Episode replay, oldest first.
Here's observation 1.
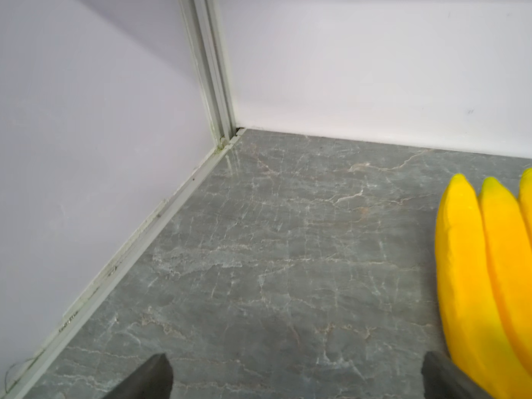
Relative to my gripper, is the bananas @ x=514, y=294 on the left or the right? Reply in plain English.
Relative to the end effector, the bananas @ x=514, y=294 falls on the right.
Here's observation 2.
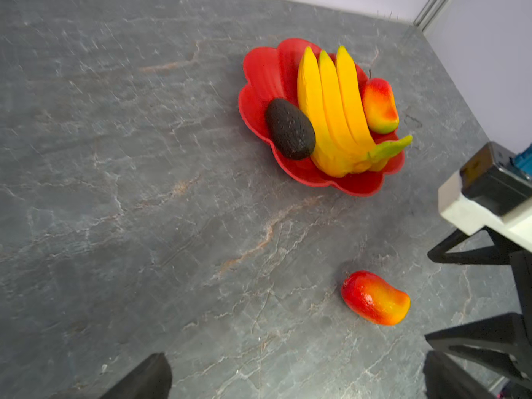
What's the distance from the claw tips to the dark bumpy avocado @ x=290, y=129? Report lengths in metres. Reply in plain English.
Distance from the fingertips to the dark bumpy avocado @ x=290, y=129: 0.281 m.
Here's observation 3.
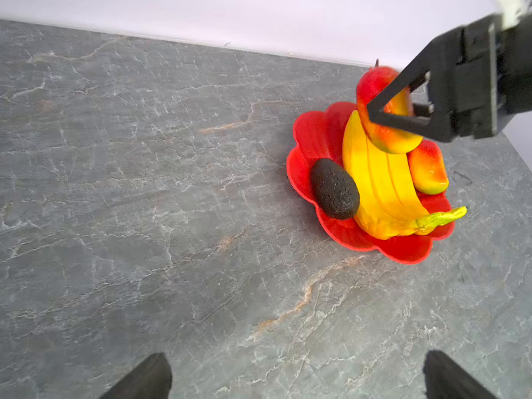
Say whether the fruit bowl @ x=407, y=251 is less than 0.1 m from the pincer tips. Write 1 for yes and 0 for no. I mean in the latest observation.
0
